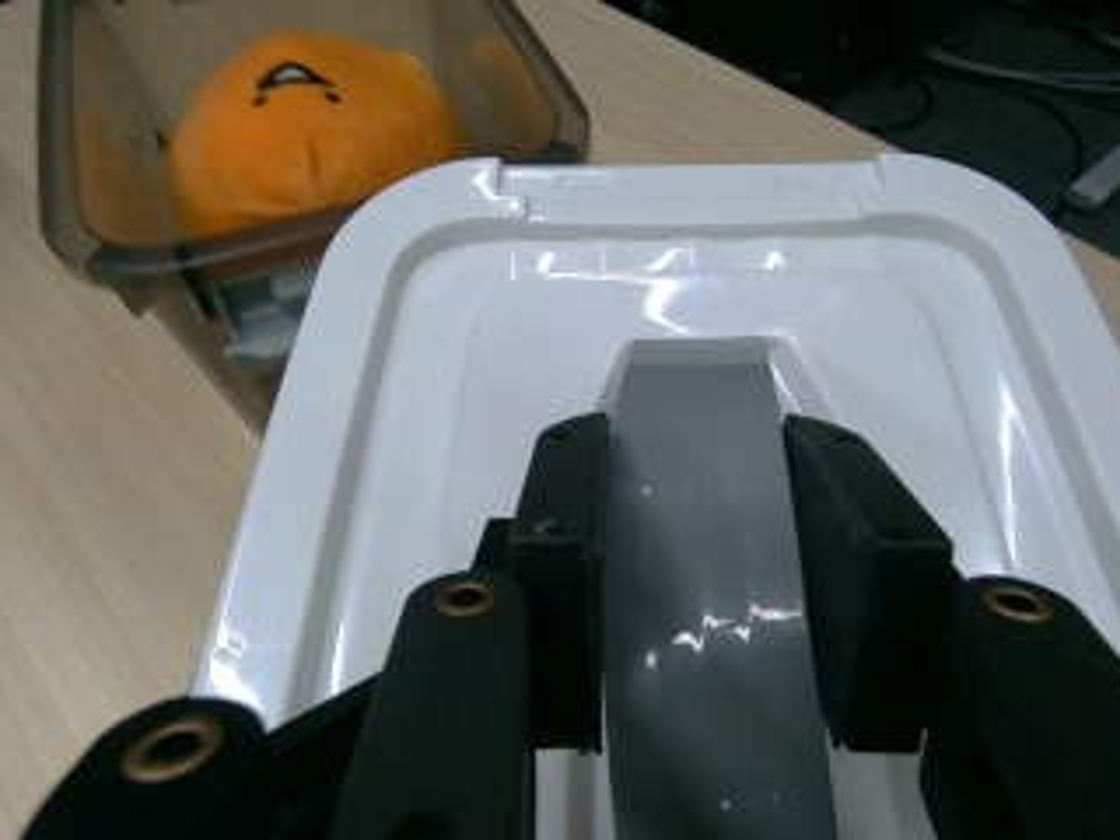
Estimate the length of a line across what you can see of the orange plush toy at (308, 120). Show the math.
Physical size ~ 10.8 cm
Endpoints: (169, 154), (438, 89)
Size in the image = sqrt((438 - 169)**2 + (154 - 89)**2) = 277 px
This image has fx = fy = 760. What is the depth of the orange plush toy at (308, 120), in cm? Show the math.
Distance from the camera = focal length * physical size / size in the image = 760 * 10.8 / 277 = 29.6 cm
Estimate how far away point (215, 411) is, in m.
0.334
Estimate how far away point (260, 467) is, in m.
0.130
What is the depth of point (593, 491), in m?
0.084
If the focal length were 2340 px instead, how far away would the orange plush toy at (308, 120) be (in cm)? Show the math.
Distance from the camera = focal length * physical size / size in the image = 2340 * 10.8 / 277 = 91.2 cm
